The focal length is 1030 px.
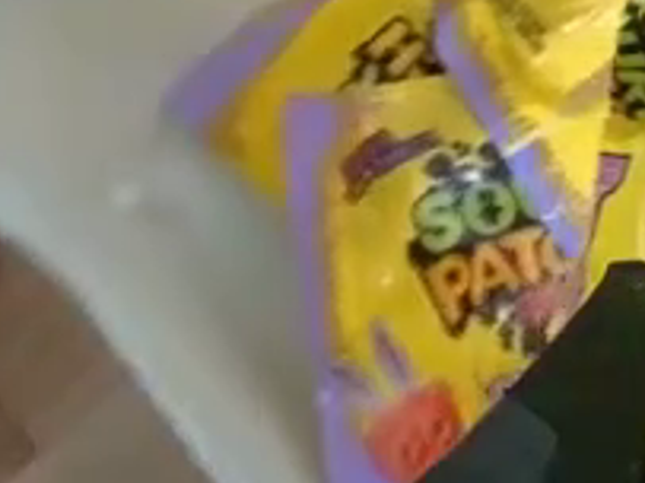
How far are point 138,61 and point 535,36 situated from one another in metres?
0.067

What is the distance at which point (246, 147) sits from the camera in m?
0.196

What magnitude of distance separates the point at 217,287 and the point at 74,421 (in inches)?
1.77

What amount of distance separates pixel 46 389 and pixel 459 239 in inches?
3.65

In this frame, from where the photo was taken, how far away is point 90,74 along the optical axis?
0.172 metres

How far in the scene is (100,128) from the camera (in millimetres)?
179

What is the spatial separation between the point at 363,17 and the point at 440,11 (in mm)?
15

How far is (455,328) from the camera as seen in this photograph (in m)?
0.168

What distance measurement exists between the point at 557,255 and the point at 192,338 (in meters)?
0.059

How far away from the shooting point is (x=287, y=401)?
0.189 metres

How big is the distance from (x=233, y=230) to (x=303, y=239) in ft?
0.064

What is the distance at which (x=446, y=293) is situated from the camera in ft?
0.557

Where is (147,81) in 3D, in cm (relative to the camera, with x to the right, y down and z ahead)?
(-2.9, -2.8, 18.8)

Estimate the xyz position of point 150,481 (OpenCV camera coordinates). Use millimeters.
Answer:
(-30, 45, 214)

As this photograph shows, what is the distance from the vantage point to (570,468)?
64mm

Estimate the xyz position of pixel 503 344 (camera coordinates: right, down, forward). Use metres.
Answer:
(0.029, 0.016, 0.164)

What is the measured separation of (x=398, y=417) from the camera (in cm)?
17.0

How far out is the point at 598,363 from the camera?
79 millimetres
